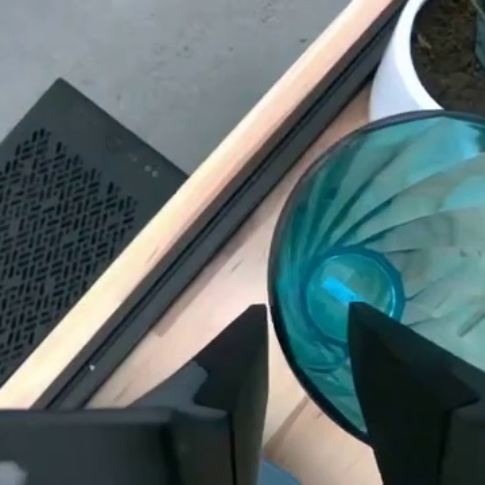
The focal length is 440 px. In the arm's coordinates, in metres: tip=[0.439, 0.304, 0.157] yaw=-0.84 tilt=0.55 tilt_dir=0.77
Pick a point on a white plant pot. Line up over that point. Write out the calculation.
White plant pot: pixel (399, 94)
Where the gripper would land: (285, 334)
Offset right in the picture ≈ 0.056 m
Offset up in the picture ≈ 0.118 m
Picture right, in the arm's axes = (cos(yaw), sin(yaw)) = (cos(-0.84), sin(-0.84)) = (0.667, -0.745)
Picture up, in the arm's axes = (-sin(yaw), cos(yaw)) = (0.745, 0.667)
Move = offset right × picture right + offset up × picture up = 0.056 × (0.667, -0.745) + 0.118 × (0.745, 0.667) = (0.125, 0.037) m
Target = tip + move = (0.439, 0.304) + (0.125, 0.037) = (0.564, 0.341) m
Length of the move = √(0.125² + 0.037²) = 0.130 m
Lined up already (within 0.02 m)? 0.130 ≥ 0.02, so no
